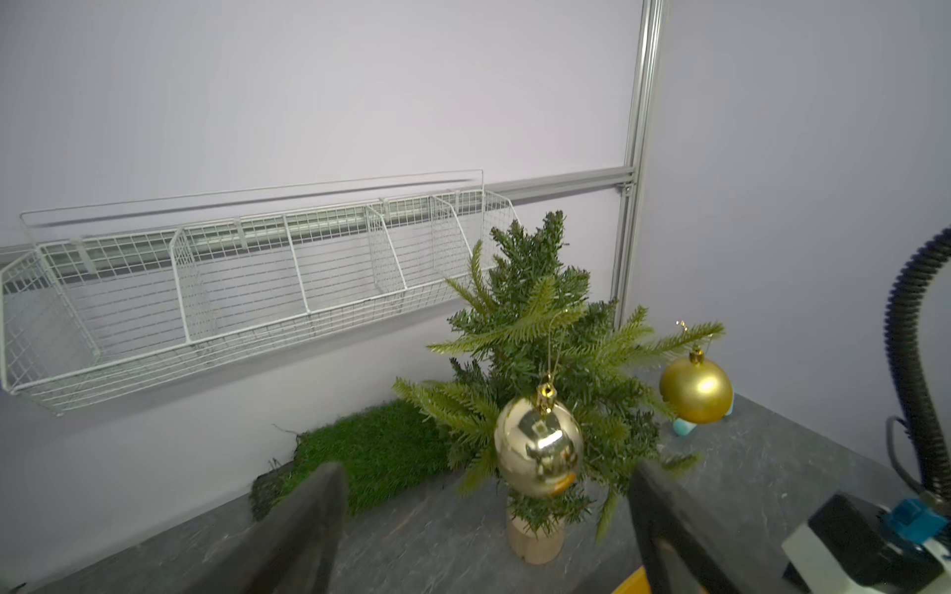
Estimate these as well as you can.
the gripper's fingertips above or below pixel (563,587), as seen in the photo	above
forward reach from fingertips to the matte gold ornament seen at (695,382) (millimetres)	167
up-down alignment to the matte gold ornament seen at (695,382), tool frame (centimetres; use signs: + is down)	11.1
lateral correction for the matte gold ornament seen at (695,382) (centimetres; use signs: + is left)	-19.0
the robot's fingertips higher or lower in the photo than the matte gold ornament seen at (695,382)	lower
